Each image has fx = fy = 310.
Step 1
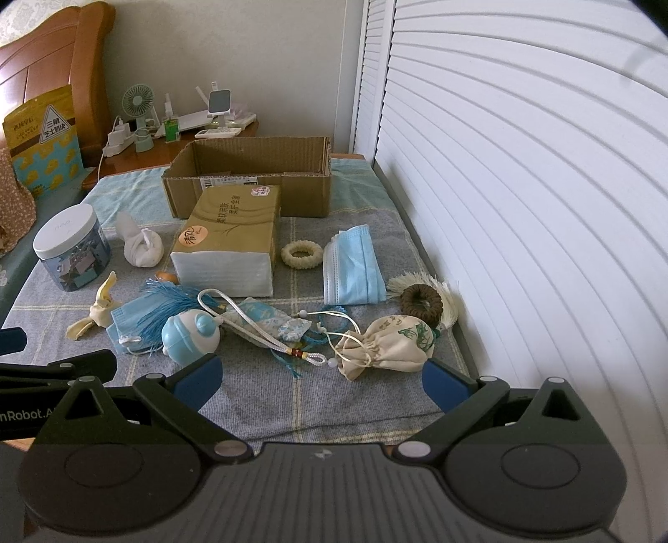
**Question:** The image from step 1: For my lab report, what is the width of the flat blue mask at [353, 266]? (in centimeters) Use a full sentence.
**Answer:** Width-wise, the flat blue mask at [353, 266] comes in at 5.3 cm.

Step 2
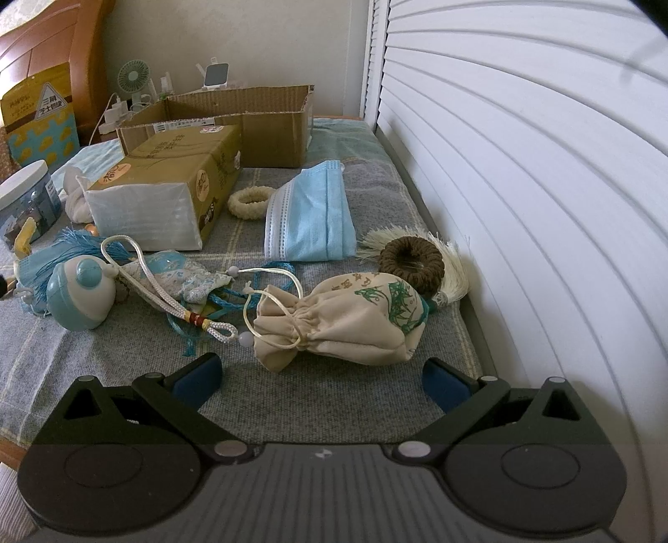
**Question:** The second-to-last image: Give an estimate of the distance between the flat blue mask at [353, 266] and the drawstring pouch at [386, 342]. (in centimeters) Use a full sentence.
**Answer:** The flat blue mask at [353, 266] and the drawstring pouch at [386, 342] sit about 9.9 cm from each other.

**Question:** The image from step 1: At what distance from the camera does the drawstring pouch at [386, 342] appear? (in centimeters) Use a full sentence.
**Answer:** The scene depth at the drawstring pouch at [386, 342] is 23.4 cm.

